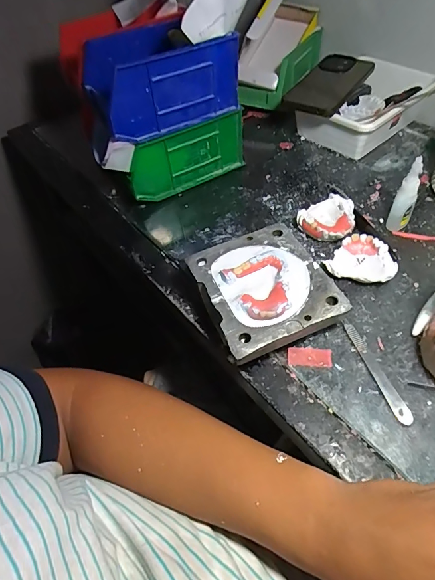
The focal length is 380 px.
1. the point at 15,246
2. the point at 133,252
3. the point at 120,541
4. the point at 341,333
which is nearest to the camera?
the point at 120,541

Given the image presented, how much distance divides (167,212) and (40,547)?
38.0 cm

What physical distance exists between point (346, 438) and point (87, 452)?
0.687 ft

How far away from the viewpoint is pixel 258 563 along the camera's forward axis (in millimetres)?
274

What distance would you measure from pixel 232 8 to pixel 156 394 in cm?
38.1

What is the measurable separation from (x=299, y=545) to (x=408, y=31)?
2.156 ft

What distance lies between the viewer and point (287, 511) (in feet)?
0.847

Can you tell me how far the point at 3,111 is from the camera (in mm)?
771

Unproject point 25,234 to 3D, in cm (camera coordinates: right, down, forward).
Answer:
(-42.6, -12.4, 84.1)

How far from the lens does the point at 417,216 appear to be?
1.470ft

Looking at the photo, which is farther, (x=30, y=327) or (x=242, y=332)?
(x=30, y=327)

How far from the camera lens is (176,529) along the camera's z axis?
0.279 m

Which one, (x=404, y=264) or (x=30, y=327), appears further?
(x=30, y=327)

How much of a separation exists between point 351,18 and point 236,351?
0.573 metres

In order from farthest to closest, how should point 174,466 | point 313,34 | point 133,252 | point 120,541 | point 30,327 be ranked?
point 30,327 → point 313,34 → point 133,252 → point 174,466 → point 120,541

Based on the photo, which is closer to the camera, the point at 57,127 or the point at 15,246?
the point at 57,127

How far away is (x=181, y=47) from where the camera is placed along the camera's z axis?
1.264ft

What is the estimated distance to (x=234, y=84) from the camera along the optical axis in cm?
44.8

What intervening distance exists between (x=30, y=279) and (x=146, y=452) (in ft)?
2.476

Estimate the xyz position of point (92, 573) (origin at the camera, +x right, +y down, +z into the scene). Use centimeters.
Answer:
(-7.0, 15.8, 21.6)

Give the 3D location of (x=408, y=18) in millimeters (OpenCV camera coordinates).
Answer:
(275, -390, 533)

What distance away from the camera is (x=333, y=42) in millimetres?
614

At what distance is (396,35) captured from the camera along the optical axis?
0.557 metres
